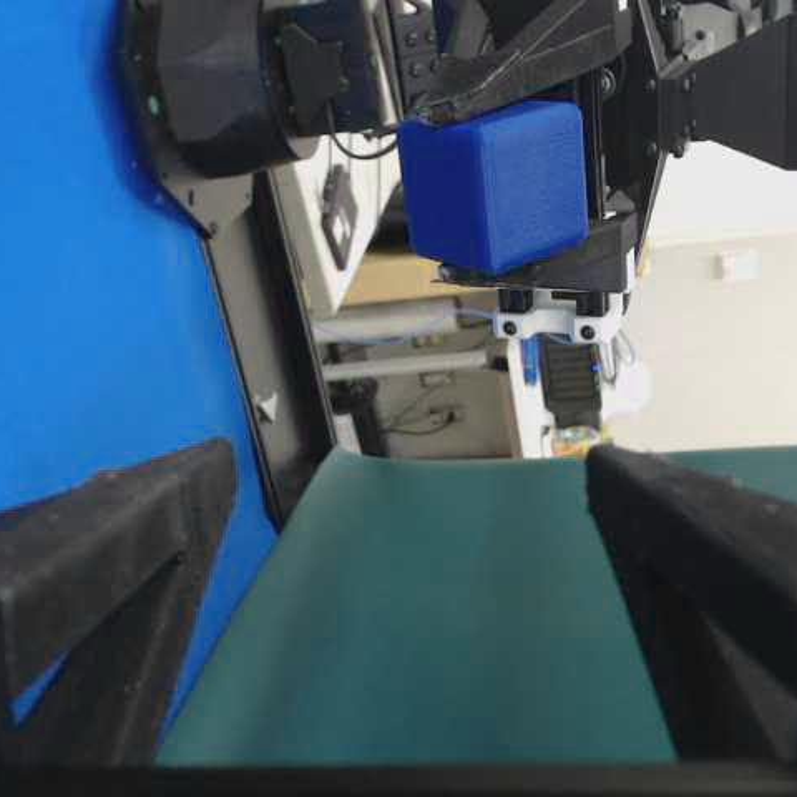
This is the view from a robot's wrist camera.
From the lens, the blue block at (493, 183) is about 0.288 metres away.
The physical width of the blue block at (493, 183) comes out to 0.052 metres.
